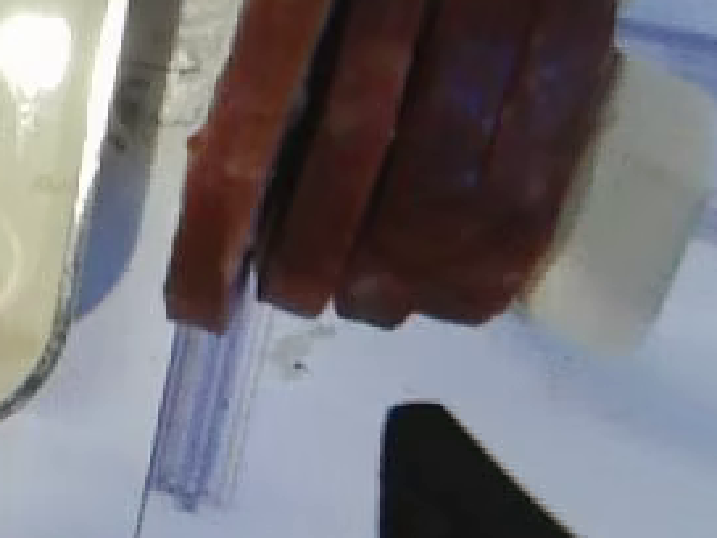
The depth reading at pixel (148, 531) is 26 cm.
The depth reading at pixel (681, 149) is 17 cm.
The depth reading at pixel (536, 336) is 24 cm.
